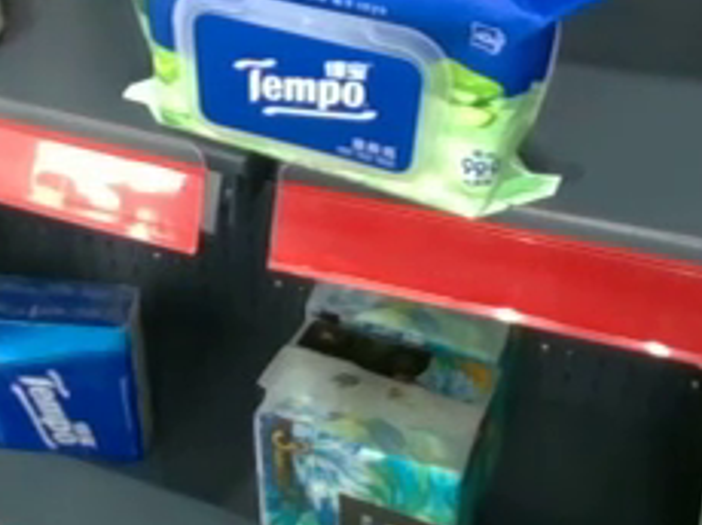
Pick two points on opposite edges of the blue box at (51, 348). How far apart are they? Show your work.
Actual span: about 12.4 cm
Edges: (42, 450), (57, 283)
Span in the image = sqrt((57 - 42)^2 + (450 - 283)^2) = 168 px
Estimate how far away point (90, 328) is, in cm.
66.4
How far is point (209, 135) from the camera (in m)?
0.409
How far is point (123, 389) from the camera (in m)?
0.682
